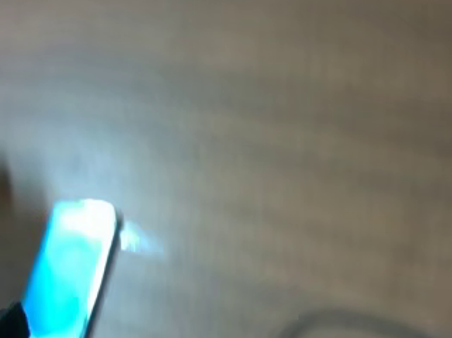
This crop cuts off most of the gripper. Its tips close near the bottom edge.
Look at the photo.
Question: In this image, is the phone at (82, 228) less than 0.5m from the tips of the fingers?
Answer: Yep.

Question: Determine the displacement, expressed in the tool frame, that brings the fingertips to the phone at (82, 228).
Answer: Left by 0.160m, then down by 0.162m, then forward by 0.295m.

